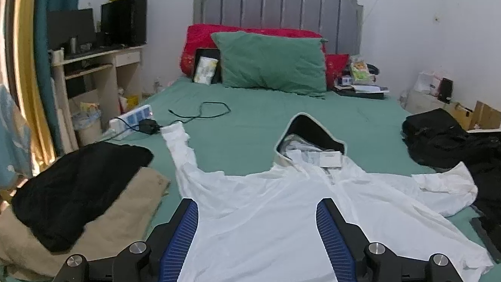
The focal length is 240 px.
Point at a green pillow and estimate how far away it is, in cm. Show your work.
Position in the image: (252, 61)
Edges: (220, 58), (325, 68)
Span in pixels = √((325 - 220)² + (68 - 58)²) = 105 px
Physical span ≈ 59.9 cm
Distance from the camera = focal length × physical span / span in pixels = 240 × 59.9 / 105 = 136.9 cm
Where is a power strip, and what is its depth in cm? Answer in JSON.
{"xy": [143, 112], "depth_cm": 74.6}
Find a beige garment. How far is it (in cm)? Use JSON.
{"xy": [124, 223], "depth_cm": 32.0}
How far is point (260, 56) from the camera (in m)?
1.243
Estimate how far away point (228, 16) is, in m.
1.690
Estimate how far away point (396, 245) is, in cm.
33.6
